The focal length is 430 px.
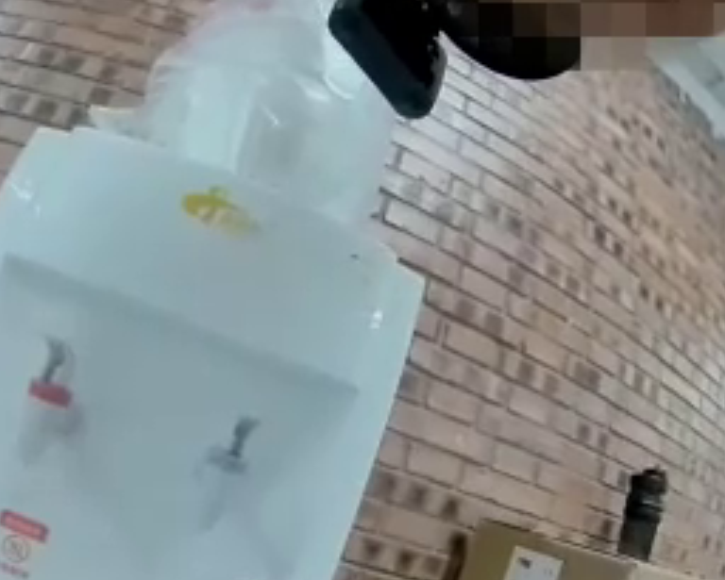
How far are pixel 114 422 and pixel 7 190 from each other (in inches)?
6.61

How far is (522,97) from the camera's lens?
108.8 centimetres

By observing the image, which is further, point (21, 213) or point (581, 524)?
point (581, 524)

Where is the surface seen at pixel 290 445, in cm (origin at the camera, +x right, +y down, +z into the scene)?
(-4.1, 9.2, 23.9)

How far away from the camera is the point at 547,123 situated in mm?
1098

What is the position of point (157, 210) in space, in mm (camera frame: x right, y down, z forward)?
(-123, -54, 246)

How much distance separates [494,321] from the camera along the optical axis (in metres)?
0.850

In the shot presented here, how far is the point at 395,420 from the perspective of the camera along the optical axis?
70.9cm

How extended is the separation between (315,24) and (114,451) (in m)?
0.417

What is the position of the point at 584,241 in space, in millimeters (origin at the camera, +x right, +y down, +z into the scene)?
(524, -125, 1026)

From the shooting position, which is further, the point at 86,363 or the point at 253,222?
the point at 253,222

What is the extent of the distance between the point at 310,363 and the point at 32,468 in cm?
17.8

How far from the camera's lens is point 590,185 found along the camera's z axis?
109.8 centimetres

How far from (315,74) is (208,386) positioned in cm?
30.9

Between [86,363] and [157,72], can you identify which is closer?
[86,363]

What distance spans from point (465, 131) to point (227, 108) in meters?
0.725

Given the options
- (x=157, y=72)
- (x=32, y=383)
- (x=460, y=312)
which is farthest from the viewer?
(x=460, y=312)

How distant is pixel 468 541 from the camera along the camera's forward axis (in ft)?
2.313

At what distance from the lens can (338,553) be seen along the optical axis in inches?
9.23

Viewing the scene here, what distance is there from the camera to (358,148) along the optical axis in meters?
0.436

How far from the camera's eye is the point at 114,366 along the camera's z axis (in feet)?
0.688

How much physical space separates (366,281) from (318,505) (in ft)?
0.483

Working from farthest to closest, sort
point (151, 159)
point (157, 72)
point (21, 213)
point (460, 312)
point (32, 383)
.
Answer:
point (460, 312)
point (157, 72)
point (151, 159)
point (21, 213)
point (32, 383)
